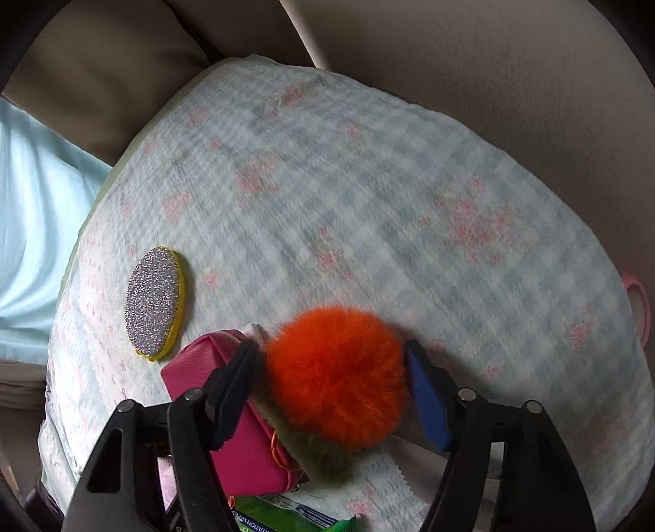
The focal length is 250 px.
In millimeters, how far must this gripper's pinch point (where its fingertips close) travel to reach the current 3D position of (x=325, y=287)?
40

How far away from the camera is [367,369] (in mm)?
94

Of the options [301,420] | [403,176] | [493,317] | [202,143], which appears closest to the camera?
[301,420]

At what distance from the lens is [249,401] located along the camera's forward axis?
11.2 cm

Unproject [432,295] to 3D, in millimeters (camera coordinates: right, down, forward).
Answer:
(57, 8, 130)

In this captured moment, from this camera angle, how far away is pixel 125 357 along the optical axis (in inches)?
8.78

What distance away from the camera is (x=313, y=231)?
162 mm

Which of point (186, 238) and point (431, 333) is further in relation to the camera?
point (186, 238)

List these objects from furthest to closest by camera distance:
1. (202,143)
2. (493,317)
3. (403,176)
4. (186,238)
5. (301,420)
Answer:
(202,143)
(186,238)
(403,176)
(493,317)
(301,420)

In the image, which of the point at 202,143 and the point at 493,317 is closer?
the point at 493,317

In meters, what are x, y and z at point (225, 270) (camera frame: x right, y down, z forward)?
(-0.079, -0.008, 0.182)

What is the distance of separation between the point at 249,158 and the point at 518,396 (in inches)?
10.59

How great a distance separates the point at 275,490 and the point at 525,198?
213 mm

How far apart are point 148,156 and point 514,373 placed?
0.50m

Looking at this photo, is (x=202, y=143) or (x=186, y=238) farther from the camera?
(x=202, y=143)

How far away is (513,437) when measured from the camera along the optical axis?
5.4 centimetres

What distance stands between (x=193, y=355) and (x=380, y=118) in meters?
0.21

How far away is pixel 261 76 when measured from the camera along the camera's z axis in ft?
0.75

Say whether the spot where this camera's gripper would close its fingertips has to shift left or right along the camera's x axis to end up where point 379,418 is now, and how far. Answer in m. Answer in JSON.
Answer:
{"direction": "right", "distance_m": 0.019}

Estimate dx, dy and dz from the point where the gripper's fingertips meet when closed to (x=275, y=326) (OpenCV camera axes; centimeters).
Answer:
(-3.5, -0.7, 2.9)

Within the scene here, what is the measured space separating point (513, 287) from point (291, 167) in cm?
17.4

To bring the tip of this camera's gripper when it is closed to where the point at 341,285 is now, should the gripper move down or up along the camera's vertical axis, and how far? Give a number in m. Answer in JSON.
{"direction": "up", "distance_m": 0.034}

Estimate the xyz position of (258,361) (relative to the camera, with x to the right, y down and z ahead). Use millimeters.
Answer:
(-31, 36, 106)

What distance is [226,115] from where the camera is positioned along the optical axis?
0.23 m

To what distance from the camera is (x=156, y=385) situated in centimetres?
19.4

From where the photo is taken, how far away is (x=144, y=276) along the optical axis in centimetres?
20.0

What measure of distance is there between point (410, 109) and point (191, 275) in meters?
0.22
